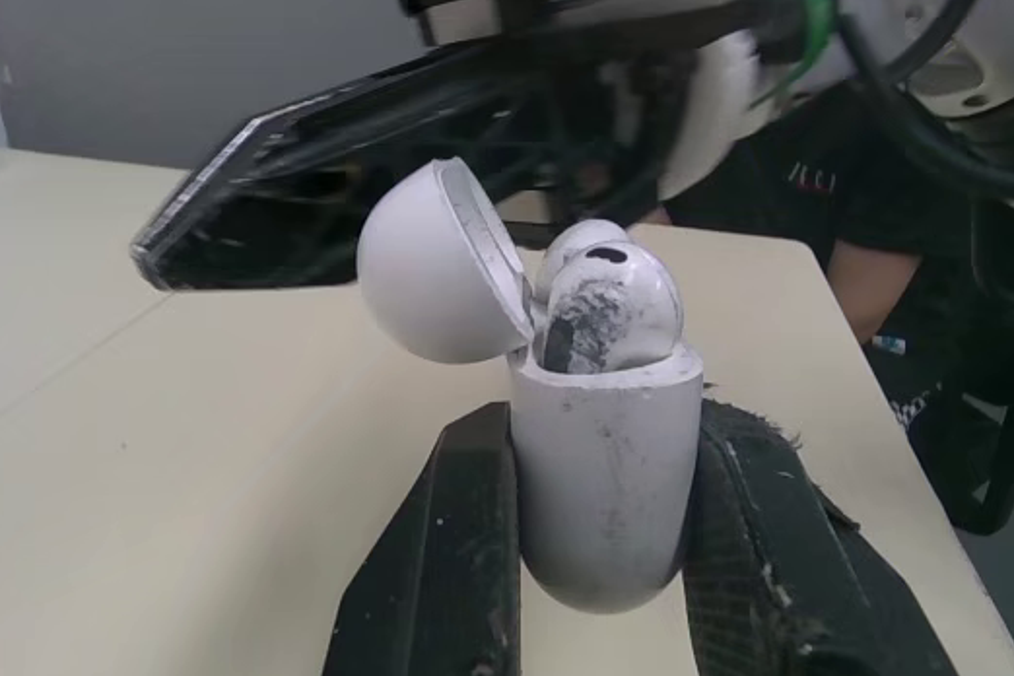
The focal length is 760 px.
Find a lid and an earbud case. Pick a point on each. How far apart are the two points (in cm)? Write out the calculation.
Lid: pixel (430, 263), depth ≈ 7.7 cm
Earbud case: pixel (601, 474), depth ≈ 7.5 cm
Difference in the image plane ≈ 2.7 cm
Depth difference = 7.7 - 7.5 = 0.2 cm
Total distance = √(difference in the image plane² + depth difference²) = √(2.7² + 0.2²) = 2.7 cm
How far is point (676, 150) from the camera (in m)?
0.143
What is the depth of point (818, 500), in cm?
6.9
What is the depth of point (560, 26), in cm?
13.0
